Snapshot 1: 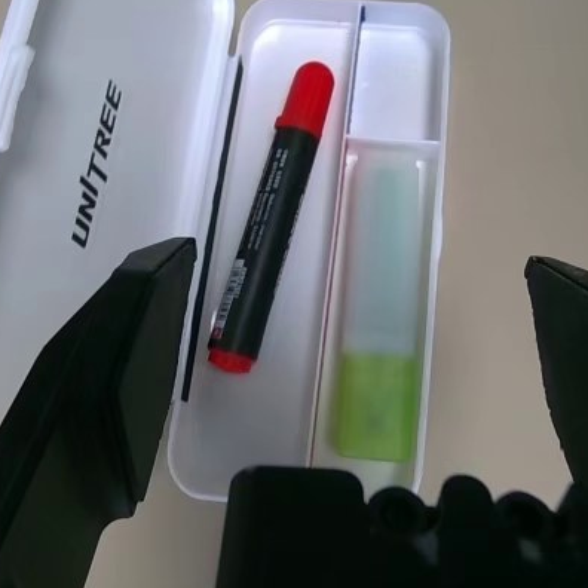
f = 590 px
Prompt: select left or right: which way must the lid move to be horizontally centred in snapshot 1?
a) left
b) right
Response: b)

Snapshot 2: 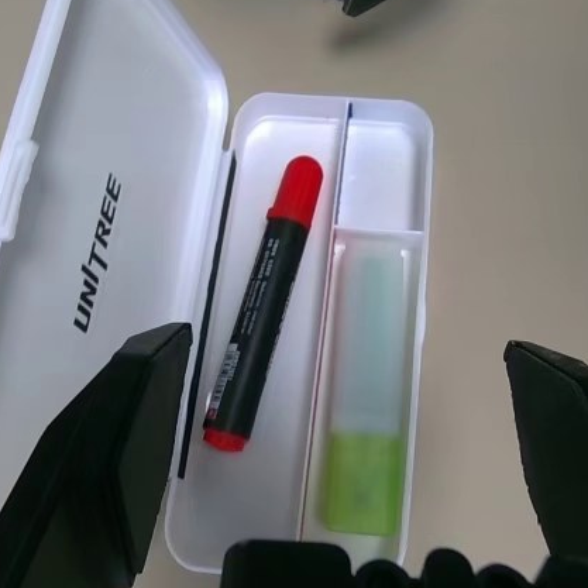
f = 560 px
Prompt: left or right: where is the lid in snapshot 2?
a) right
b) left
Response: b)

